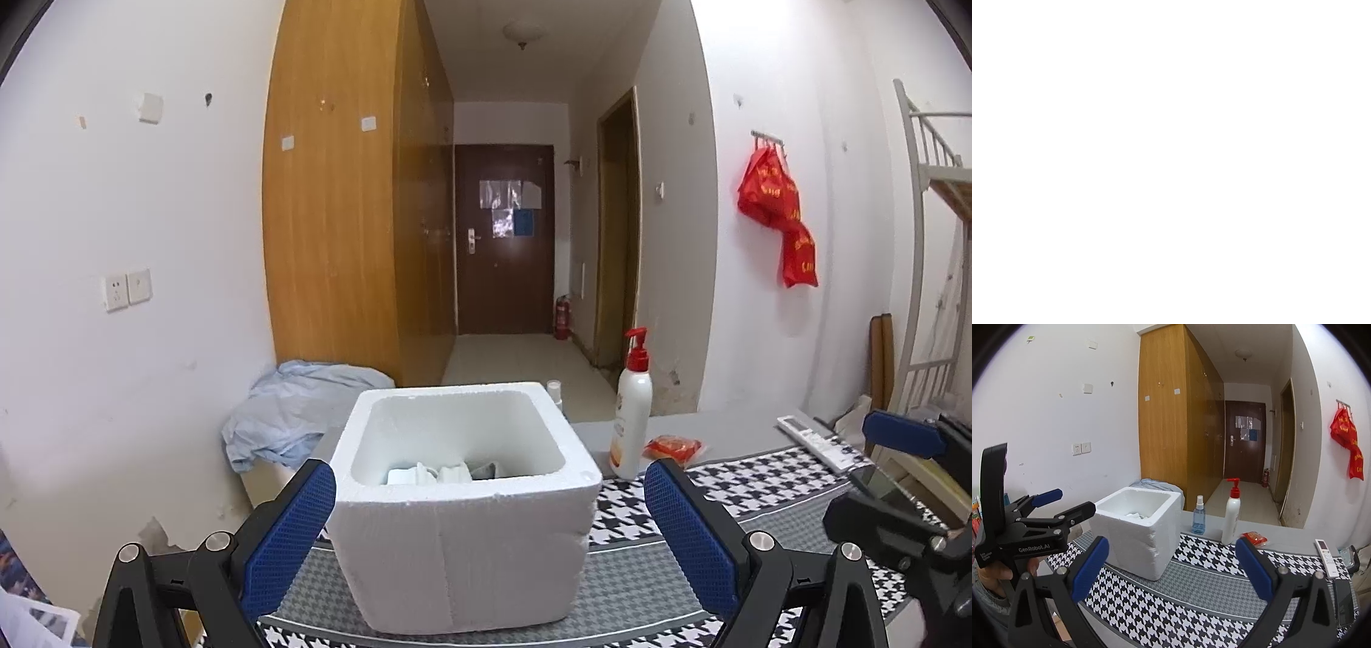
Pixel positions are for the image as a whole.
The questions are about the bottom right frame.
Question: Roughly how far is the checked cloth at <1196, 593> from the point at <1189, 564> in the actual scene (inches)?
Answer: 3.7 inches

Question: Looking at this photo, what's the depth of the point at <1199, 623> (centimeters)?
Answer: 20.4 centimeters

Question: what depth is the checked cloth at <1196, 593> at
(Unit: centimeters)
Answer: 27.5 centimeters

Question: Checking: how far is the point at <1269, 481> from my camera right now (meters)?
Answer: 3.071 meters

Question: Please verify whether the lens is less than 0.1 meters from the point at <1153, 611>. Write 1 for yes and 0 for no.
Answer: 0

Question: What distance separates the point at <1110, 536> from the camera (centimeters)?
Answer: 29.9 centimeters

